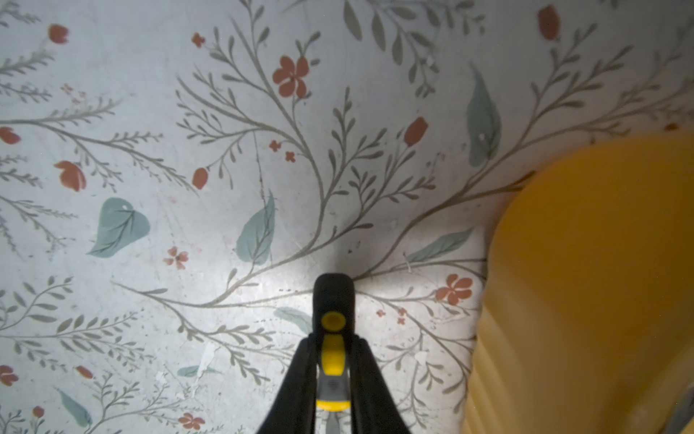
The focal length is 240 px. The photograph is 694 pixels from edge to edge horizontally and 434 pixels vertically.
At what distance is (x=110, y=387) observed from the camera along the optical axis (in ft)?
0.441

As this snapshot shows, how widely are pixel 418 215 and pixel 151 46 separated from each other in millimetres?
114

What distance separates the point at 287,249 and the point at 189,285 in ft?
0.163

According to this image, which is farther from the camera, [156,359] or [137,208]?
[156,359]

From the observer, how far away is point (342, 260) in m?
0.107

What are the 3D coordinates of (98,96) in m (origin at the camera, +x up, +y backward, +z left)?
(0.040, -0.090, 0.088)

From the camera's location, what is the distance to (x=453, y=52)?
8.3cm

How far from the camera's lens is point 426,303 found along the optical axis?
113mm

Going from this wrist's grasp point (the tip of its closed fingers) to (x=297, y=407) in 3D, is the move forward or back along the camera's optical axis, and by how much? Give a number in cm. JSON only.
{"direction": "back", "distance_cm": 3.4}

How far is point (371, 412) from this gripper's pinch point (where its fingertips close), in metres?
0.037

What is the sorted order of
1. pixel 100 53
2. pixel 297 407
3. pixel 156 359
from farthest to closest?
pixel 156 359 > pixel 100 53 > pixel 297 407

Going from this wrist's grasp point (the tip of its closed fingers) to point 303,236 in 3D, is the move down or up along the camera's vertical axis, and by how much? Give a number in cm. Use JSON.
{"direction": "up", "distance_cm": 4.1}

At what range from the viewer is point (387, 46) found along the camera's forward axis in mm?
83

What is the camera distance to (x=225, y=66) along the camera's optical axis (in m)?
0.086

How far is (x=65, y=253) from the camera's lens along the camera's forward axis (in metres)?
0.110

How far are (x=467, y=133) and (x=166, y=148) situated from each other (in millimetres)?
115

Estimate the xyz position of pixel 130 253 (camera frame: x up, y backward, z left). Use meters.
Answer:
(-0.017, -0.109, 0.092)

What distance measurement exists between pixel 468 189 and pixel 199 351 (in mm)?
147

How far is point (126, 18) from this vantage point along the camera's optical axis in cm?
8.2

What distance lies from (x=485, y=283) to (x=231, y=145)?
121 millimetres

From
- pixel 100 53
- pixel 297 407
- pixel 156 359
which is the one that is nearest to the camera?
pixel 297 407

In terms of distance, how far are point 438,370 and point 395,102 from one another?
12.3 centimetres

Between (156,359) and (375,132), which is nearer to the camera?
(375,132)

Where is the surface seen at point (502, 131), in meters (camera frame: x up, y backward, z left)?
(0.028, -0.090, -0.062)

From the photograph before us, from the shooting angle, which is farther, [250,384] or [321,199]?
[250,384]

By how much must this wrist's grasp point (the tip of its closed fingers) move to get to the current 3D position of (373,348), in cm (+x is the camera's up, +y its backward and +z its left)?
(-1.3, -2.6, -1.8)

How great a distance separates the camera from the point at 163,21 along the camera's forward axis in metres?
0.082
